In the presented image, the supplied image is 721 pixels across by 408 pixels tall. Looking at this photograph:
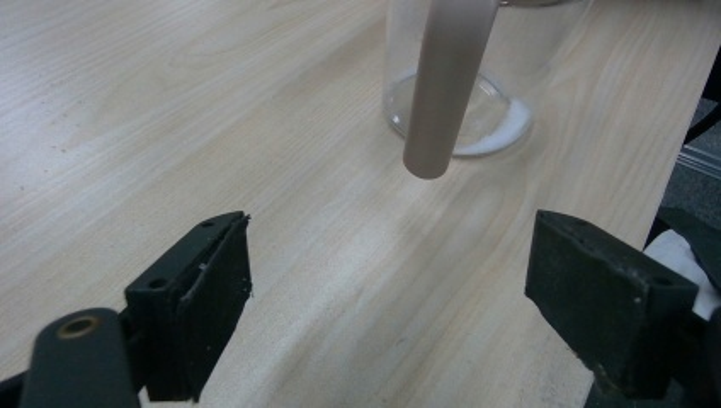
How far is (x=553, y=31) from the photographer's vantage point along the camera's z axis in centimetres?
13.5

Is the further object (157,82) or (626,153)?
(157,82)

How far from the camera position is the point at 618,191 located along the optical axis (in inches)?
6.81

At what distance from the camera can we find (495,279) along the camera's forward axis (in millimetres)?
147

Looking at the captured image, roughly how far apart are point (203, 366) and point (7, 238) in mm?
144

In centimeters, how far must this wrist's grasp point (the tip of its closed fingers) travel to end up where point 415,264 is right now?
4.3

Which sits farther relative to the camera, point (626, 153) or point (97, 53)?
point (97, 53)

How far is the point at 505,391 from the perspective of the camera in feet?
0.407

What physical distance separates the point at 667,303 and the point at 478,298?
8.6cm

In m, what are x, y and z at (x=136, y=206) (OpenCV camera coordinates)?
(-0.100, 0.001, 0.164)

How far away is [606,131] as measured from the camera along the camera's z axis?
0.641 feet

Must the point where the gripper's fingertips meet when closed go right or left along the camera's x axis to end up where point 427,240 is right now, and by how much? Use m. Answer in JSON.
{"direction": "right", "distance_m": 0.019}

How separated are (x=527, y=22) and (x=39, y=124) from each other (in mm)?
235

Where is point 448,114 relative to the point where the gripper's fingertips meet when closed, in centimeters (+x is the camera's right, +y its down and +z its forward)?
(1.9, -3.7, 0.9)

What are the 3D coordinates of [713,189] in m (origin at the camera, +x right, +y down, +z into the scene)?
(0.851, -0.036, 0.885)

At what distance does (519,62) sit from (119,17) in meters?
0.263

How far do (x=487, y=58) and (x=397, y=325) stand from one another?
10.6cm

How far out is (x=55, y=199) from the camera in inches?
6.50

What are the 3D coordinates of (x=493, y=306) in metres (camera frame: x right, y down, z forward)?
(0.051, 0.039, 0.141)

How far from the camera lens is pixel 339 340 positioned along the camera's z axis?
0.437 feet

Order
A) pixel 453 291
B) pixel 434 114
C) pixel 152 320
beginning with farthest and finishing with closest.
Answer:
1. pixel 453 291
2. pixel 434 114
3. pixel 152 320

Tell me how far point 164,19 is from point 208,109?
10.6 cm

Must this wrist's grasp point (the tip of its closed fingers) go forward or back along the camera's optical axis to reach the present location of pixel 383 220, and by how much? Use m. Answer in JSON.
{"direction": "forward", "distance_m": 0.049}

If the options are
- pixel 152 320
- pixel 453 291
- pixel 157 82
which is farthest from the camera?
pixel 157 82

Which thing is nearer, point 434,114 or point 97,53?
point 434,114

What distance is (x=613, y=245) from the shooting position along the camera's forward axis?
7.2 centimetres

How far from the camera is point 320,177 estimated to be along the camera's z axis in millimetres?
175
